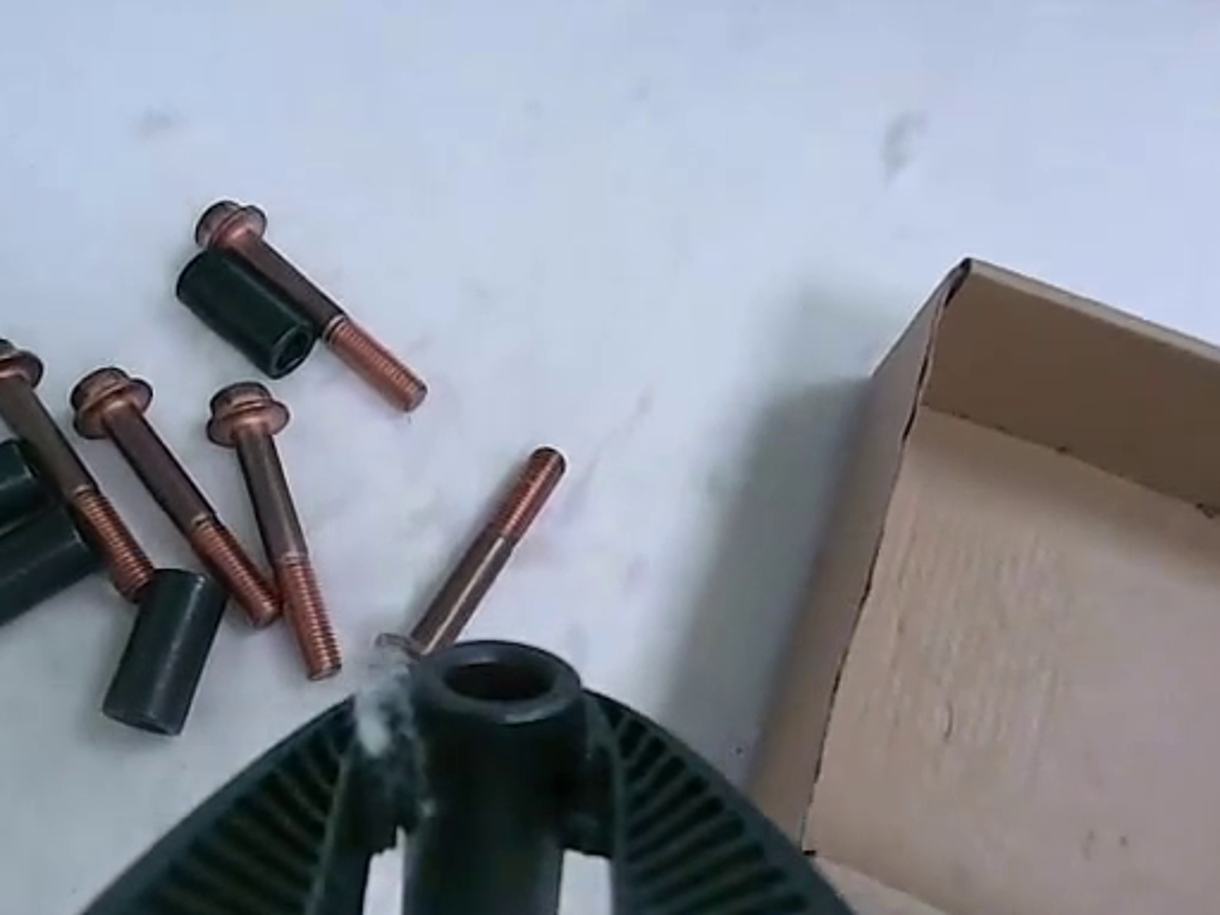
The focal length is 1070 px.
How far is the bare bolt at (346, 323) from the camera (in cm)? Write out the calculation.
Actual size ≈ 7.5 cm
Edges: (209, 210), (426, 389)
Size in pixels = √((426 - 209)² + (389 - 210)²) = 281 px
Distance = focal length · actual size / size in pixels = 1070 · 7.5 / 281 = 28.6 cm
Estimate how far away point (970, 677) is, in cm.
26.4
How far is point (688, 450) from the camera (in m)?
0.286
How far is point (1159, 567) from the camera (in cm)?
28.2
